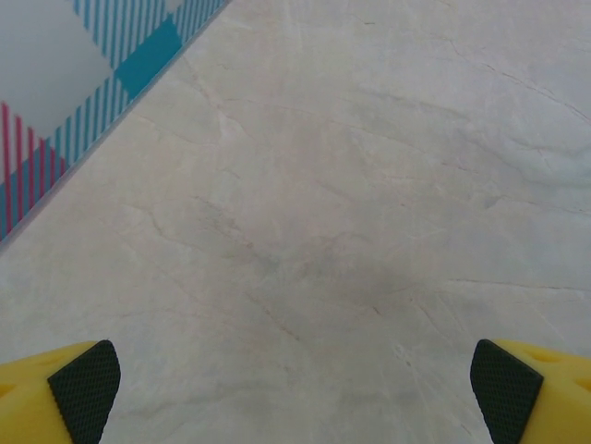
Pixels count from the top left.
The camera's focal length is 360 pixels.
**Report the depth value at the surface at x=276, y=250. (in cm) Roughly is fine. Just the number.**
20

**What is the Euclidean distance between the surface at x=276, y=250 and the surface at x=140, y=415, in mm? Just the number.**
105

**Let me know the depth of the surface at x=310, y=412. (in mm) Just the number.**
162

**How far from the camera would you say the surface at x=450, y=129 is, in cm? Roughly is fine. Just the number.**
22

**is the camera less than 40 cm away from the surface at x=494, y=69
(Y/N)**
Y

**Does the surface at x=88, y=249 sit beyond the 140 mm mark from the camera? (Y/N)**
Y

